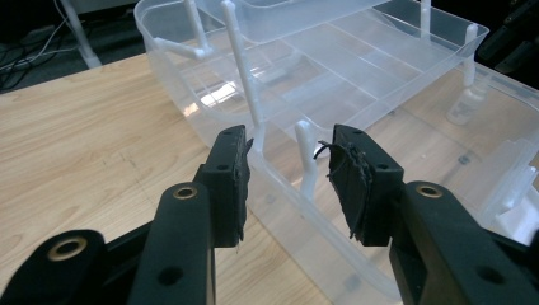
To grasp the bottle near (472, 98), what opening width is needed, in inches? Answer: 1.1
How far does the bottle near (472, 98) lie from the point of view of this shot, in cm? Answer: 37.2
